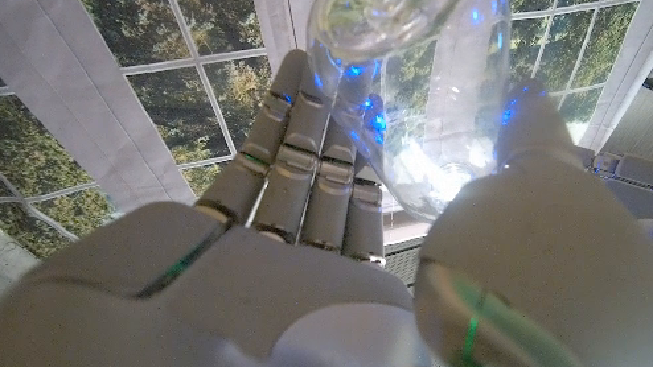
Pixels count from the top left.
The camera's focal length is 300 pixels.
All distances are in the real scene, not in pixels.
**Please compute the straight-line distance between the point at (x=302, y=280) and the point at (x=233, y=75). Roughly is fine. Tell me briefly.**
Just about 554 millimeters.

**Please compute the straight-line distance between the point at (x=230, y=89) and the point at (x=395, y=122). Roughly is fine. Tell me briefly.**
Just about 528 millimeters.

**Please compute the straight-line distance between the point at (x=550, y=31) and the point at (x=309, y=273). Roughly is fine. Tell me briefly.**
Just about 795 millimeters.

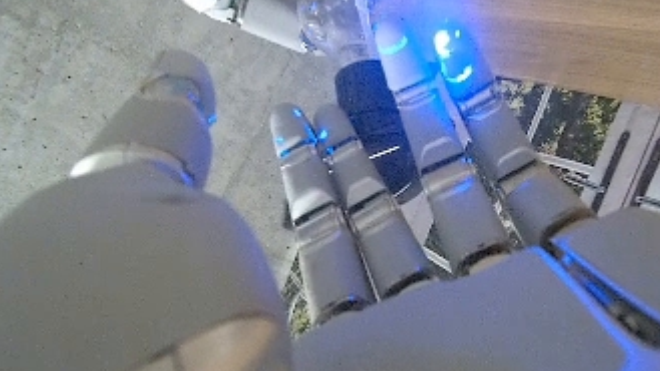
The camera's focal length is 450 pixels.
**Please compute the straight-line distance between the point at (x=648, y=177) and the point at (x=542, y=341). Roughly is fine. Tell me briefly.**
Just about 559 millimeters.

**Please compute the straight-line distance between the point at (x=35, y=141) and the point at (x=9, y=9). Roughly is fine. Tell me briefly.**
Just about 181 millimeters.

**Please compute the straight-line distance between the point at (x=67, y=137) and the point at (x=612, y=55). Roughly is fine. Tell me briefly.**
Just about 815 millimeters.

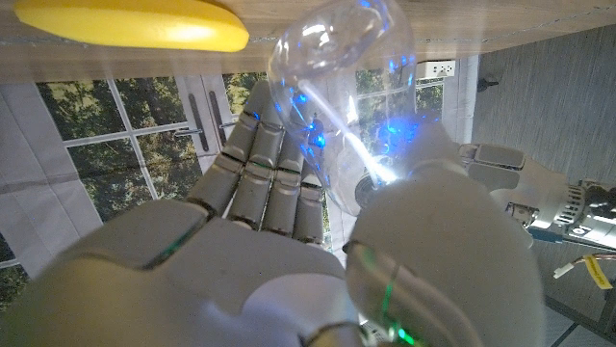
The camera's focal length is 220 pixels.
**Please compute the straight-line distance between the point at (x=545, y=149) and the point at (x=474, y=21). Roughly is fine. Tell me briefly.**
Just about 1628 millimeters.

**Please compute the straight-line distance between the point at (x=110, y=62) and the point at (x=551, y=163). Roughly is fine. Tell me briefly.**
Just about 2091 millimeters.

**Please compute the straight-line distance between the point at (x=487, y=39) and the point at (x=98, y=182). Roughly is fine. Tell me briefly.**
Just about 886 millimeters.

